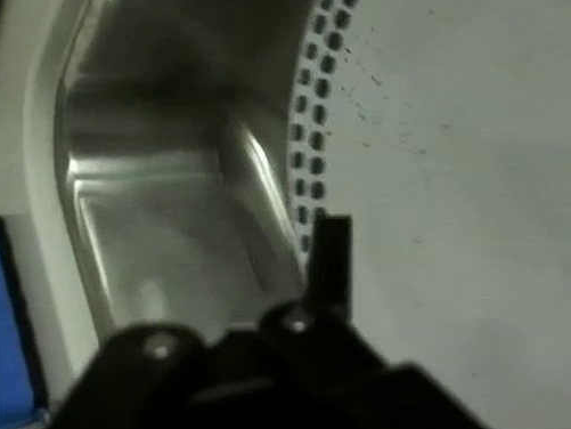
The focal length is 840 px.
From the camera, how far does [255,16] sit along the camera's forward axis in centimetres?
40.3

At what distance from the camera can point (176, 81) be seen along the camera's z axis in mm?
425

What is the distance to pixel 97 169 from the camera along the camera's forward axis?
1.346ft

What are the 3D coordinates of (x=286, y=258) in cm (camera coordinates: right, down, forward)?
(0.1, 2.2, 42.1)

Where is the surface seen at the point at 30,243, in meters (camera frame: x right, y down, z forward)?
(-0.118, 0.013, 0.408)

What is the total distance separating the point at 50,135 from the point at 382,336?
0.187 meters

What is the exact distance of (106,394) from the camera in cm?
10.7

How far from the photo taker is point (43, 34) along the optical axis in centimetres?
38.7

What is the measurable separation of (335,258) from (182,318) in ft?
0.834

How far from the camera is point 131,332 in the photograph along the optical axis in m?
0.119

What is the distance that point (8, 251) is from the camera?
0.432 m

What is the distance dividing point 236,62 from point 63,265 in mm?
129

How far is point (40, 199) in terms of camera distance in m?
0.405

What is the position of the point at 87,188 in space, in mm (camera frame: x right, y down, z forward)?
(-92, -13, 406)

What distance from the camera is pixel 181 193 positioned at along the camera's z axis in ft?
1.390
